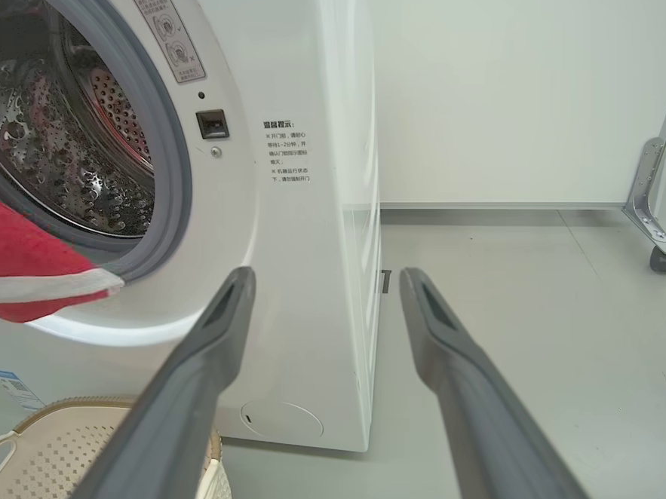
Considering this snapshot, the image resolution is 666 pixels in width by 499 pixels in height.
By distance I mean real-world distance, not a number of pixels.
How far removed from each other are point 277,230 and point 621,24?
0.871 metres

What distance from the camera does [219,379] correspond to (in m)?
0.081

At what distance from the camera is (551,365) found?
0.649 meters

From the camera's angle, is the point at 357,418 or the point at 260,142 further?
the point at 357,418

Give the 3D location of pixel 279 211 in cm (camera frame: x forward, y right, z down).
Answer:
(30.3, -4.5, -3.1)

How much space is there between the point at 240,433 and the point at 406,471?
244mm

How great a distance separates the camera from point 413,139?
94.2 centimetres

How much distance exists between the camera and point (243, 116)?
28.0 cm

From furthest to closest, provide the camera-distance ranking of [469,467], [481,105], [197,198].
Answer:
[481,105], [197,198], [469,467]

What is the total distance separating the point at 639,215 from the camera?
3.032 feet

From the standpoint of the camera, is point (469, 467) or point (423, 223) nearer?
point (469, 467)

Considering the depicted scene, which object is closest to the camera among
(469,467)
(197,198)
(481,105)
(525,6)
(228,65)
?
(469,467)

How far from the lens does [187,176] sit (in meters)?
0.321

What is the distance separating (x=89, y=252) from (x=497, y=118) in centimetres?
87.0

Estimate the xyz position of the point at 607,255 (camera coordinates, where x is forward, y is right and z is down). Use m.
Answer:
(0.912, 0.654, 0.016)

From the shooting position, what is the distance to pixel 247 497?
1.608 feet

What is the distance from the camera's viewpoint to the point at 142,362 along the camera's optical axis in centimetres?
44.5

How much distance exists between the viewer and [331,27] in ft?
0.825

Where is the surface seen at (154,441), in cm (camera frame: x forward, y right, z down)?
(5.8, -3.0, 3.2)

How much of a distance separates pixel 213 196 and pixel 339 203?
0.116 metres

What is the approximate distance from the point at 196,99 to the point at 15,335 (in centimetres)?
43.7

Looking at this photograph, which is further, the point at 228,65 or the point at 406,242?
the point at 406,242

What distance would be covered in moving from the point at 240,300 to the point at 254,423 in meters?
0.475
